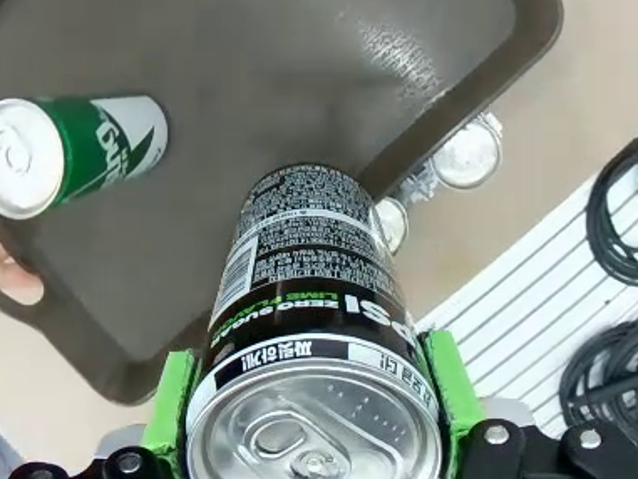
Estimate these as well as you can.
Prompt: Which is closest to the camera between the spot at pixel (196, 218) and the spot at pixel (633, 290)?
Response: spot at pixel (196, 218)

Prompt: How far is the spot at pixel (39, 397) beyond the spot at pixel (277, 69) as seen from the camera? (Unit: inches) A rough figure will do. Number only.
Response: 13

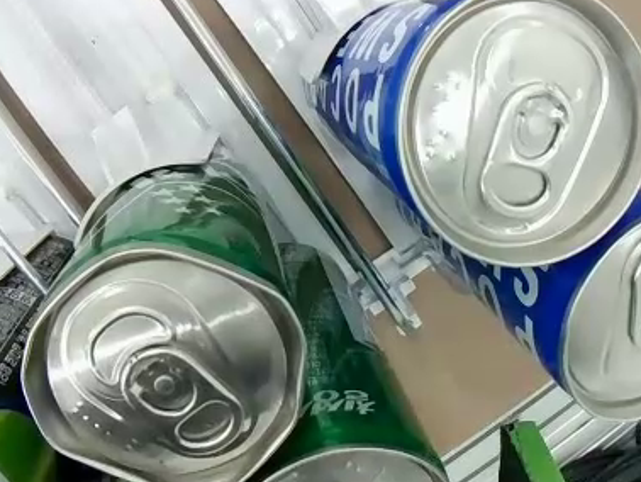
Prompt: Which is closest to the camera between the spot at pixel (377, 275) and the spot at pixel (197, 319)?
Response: spot at pixel (197, 319)

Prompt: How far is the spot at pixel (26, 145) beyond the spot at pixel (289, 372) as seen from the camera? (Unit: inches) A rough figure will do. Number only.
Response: 4

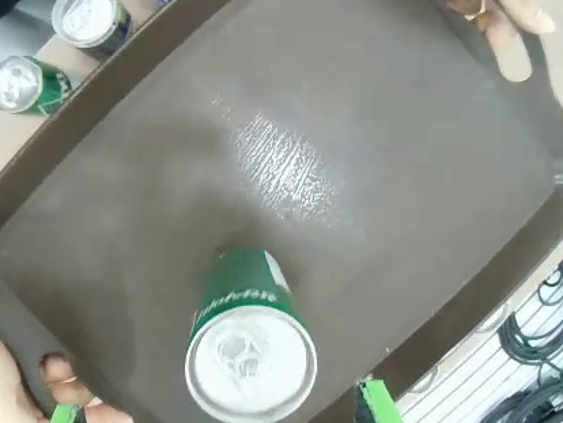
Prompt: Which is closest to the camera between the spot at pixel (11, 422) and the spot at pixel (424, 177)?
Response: spot at pixel (11, 422)

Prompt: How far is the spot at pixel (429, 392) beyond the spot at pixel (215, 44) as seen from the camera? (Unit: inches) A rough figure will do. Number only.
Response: 17

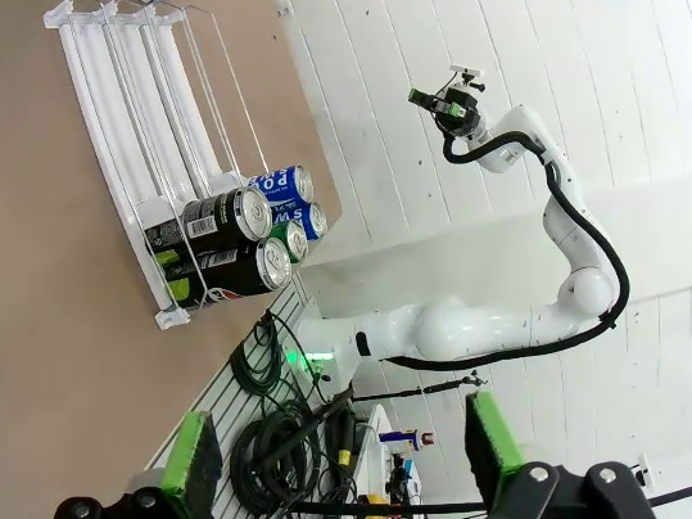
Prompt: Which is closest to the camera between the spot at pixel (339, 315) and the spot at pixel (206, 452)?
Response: spot at pixel (206, 452)

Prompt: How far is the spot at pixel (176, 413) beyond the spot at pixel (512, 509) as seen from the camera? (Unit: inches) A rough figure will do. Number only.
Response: 16

